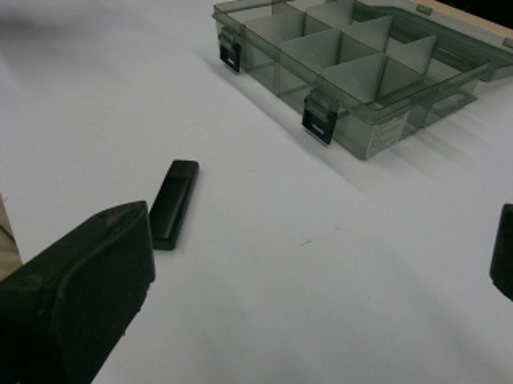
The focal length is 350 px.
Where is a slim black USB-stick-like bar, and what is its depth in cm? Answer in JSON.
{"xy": [168, 211], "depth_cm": 18.3}
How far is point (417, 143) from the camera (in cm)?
25.2
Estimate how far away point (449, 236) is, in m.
0.196
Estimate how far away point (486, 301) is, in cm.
17.0
